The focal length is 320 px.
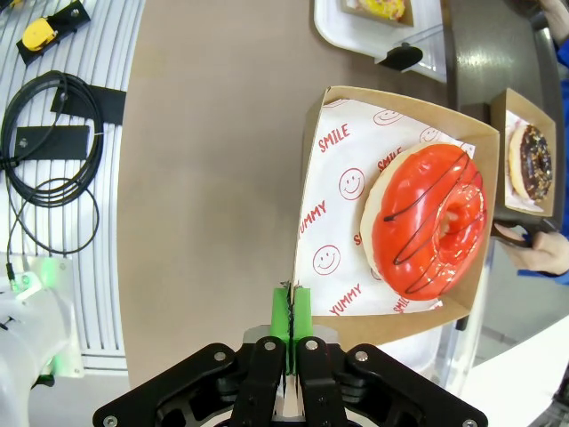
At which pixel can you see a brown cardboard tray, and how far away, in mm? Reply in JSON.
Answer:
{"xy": [388, 328], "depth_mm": 182}

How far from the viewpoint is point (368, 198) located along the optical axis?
160 millimetres

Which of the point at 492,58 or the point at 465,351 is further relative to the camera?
the point at 465,351

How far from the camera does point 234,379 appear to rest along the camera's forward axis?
0.095 m

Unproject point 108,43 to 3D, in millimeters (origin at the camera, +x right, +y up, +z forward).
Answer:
(-323, 325, 463)

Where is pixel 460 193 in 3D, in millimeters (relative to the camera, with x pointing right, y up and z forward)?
(92, 14, 152)

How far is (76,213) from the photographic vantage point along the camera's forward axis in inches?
18.82

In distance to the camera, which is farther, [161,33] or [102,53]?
[102,53]

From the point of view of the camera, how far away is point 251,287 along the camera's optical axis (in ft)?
1.464

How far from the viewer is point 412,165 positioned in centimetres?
14.7

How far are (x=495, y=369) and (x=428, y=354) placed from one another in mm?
423

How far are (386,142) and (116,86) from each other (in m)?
0.512

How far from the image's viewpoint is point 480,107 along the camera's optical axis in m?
0.285

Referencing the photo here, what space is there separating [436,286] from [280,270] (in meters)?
0.311

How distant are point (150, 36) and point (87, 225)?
0.330m

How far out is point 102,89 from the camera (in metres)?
0.464

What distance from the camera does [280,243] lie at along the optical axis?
1.494 feet

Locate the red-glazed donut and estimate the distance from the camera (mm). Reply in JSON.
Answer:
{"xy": [427, 223], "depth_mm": 146}

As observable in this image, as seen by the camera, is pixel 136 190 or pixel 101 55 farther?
pixel 101 55
